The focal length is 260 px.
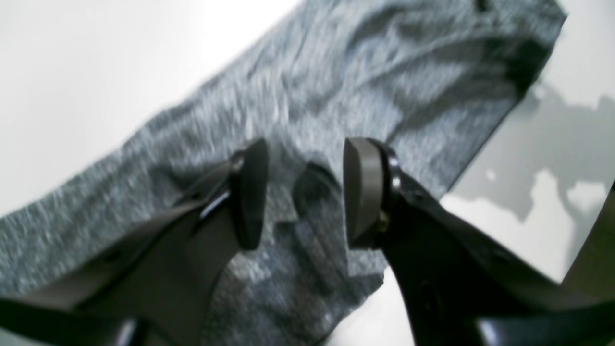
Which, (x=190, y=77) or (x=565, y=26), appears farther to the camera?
(x=565, y=26)

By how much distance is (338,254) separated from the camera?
0.503ft

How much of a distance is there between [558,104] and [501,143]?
0.269ft

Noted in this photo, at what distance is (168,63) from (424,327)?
0.191 m

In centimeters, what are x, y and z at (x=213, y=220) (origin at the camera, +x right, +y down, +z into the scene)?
(-3.2, 1.4, 8.3)

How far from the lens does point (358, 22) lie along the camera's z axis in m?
0.164

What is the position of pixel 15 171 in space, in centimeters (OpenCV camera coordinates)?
(-16.5, -0.3, 14.1)

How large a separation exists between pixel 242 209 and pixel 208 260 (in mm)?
20

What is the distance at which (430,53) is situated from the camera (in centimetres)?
17.9

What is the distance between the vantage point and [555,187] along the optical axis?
0.223 m

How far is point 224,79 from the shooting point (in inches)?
6.43

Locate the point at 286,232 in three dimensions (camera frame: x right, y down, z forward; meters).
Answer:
(-0.015, 0.033, 0.152)

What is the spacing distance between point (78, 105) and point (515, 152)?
318 mm

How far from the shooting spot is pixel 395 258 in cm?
8.9

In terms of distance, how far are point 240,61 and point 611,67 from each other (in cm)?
37.5

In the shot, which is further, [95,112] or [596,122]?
[596,122]

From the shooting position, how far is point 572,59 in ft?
0.830

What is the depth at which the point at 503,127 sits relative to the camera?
0.221 metres

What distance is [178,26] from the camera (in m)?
0.169

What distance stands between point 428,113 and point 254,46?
134mm
